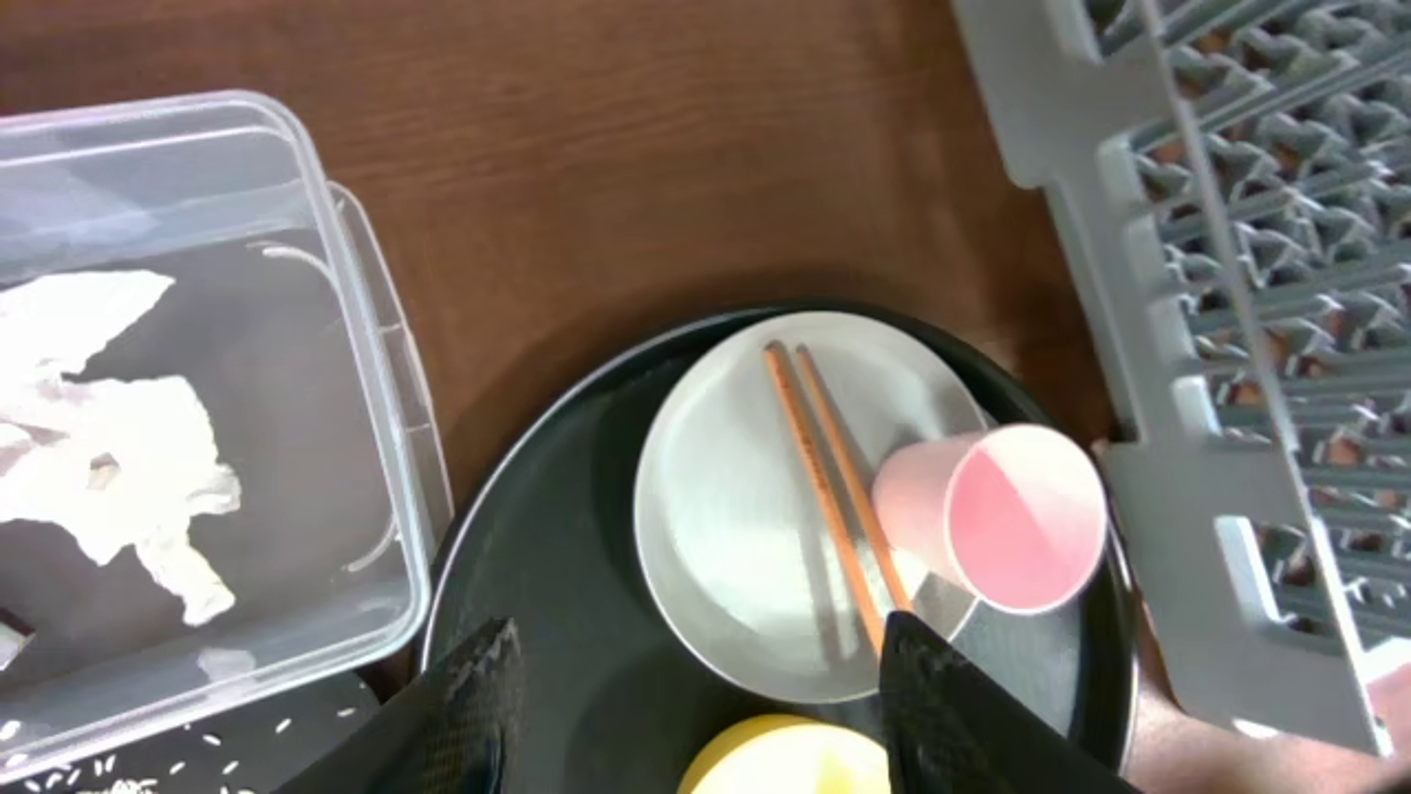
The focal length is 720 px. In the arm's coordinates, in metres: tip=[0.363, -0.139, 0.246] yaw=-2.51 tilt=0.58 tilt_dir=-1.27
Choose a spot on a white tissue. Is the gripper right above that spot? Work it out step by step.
White tissue: pixel (100, 431)
Going straight down, the gripper lands at: (598, 514)
Offset right in the image ≈ -0.188 m
Offset up in the image ≈ 0.036 m
Image right, in the arm's axes = (cos(yaw), sin(yaw)) = (cos(-2.51), sin(-2.51)) = (-0.807, -0.590)
Image up, in the arm's axes = (-sin(yaw), cos(yaw)) = (0.590, -0.807)
Move = offset right × image right + offset up × image up = -0.188 × (-0.807, -0.590) + 0.036 × (0.590, -0.807) = (0.173, 0.082) m
Target = tip + move = (0.363, -0.139) + (0.173, 0.082) = (0.536, -0.057) m
Length of the move = √(0.173² + 0.082²) = 0.191 m
Lined up (within 0.02 m)? 0.191 ≥ 0.02, so no
